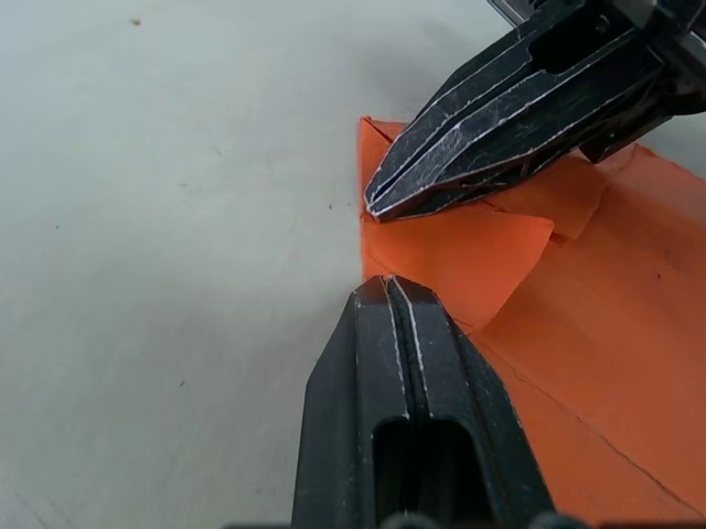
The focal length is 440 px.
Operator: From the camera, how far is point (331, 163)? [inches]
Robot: Roughly 5.0 inches from the viewpoint.
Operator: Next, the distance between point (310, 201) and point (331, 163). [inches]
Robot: ~0.6 inches
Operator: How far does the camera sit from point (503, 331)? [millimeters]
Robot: It's roughly 105 millimeters from the lens.
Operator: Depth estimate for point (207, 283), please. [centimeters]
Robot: The depth is 9.9 centimeters.
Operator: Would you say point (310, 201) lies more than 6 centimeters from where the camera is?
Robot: Yes.
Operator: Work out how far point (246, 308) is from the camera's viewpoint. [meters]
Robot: 0.098 meters from the camera.
